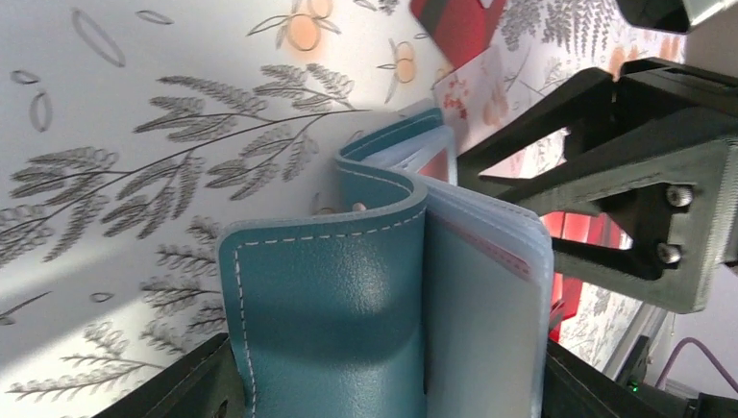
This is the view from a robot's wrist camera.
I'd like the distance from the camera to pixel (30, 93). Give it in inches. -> Estimated at 3in.
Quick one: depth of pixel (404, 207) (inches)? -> It's roughly 3in from the lens.
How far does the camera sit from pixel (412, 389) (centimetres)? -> Roughly 10cm from the viewpoint.
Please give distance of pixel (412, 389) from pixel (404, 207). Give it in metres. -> Around 0.05m, point to point.
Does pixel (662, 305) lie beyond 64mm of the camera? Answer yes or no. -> Yes
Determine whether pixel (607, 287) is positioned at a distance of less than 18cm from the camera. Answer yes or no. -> Yes
